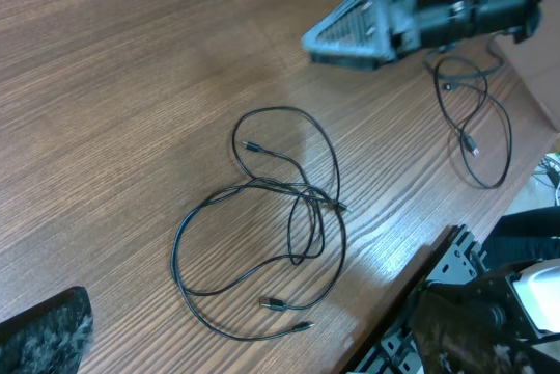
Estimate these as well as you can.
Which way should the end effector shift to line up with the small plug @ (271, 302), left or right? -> right
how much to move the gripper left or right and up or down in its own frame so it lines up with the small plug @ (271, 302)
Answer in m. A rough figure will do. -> right 0.02 m, then down 0.23 m
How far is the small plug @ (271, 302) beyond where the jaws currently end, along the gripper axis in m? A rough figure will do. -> approximately 0.23 m
